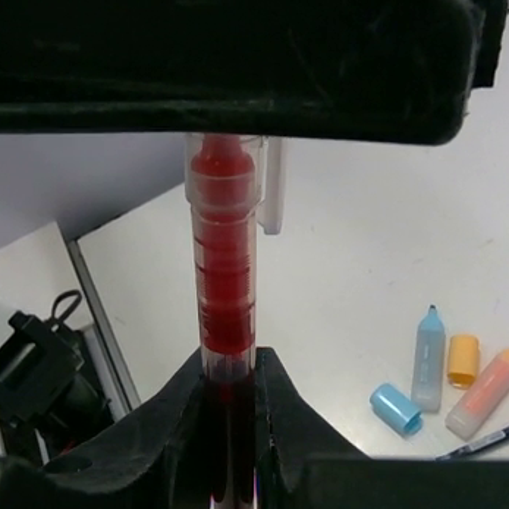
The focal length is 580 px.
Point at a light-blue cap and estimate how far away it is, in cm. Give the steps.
Location: (395, 408)
Opposite edges: (376, 389), (417, 430)
Span in the image = √((417 − 376)² + (430 − 389)²) = 58 px
Physical span ≈ 4.7 cm
Distance = focal length × physical span ÷ span in the image = 580 × 4.7 ÷ 58 = 47.0 cm
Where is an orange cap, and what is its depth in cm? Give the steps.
Location: (462, 360)
Opposite edges: (462, 333), (462, 389)
Span in the image = 389 − 333 = 56 px
Physical span ≈ 4.8 cm
Distance = focal length × physical span ÷ span in the image = 580 × 4.8 ÷ 56 = 49.7 cm
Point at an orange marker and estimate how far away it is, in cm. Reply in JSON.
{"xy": [484, 390], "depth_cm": 46.9}
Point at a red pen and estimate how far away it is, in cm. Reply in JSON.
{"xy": [223, 276], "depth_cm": 9.3}
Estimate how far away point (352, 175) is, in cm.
67.3
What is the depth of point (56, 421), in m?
0.504
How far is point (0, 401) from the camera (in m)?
0.434
